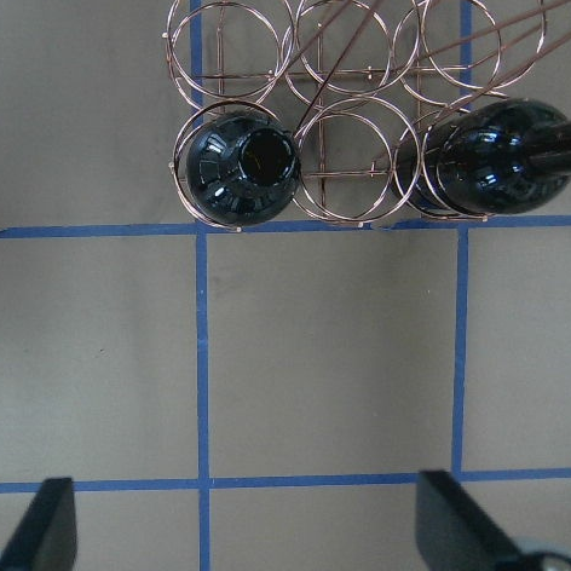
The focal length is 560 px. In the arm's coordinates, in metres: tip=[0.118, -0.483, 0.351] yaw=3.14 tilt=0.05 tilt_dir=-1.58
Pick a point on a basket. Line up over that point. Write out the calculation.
Basket: pixel (342, 63)
Where the gripper would land: (214, 329)
Offset right in the image ≈ 0.117 m
Offset up in the image ≈ 0.235 m
Image right, in the arm's axes = (cos(yaw), sin(yaw)) = (cos(3.14), sin(3.14)) = (-1.000, 0.002)
Image up, in the arm's axes = (-sin(yaw), cos(yaw)) = (-0.002, -1.000)
Move = offset right * image right + offset up * image up = 0.117 * (-1.000, 0.002) + 0.235 * (-0.002, -1.000) = (-0.117, -0.235) m
Goal = tip + move = (0.118, -0.483) + (-0.117, -0.235) = (0.001, -0.718) m
Distance to move = sqrt((-0.117)^2 + (-0.235)^2) = 0.263 m
Lined up already (within 0.02 m)? 0.263 >= 0.02, so no
